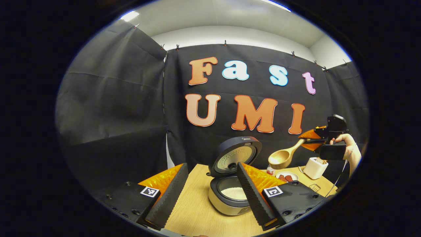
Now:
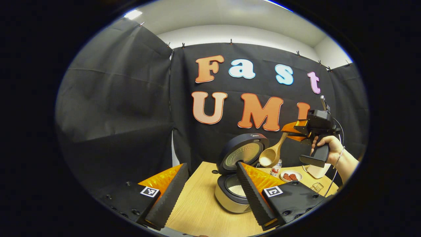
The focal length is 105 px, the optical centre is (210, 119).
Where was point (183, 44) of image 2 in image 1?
[177, 46]
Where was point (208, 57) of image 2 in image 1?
[201, 59]
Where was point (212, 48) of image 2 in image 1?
[206, 50]
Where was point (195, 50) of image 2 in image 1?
[189, 52]
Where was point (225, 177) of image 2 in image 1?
[217, 180]
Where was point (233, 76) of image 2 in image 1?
[226, 77]
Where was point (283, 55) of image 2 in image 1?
[277, 55]
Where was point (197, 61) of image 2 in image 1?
[191, 63]
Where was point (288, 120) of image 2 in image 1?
[283, 121]
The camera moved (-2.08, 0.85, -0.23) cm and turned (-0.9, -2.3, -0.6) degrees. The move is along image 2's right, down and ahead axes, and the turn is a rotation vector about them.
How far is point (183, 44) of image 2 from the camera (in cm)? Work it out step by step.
Match in image 1: (177, 46)
Lens distortion: too large to triangulate
Depth by eye ≈ 89.1 cm
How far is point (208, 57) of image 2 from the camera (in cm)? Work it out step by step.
Match in image 1: (201, 59)
Lens distortion: too large to triangulate
Depth by eye ≈ 84.6 cm
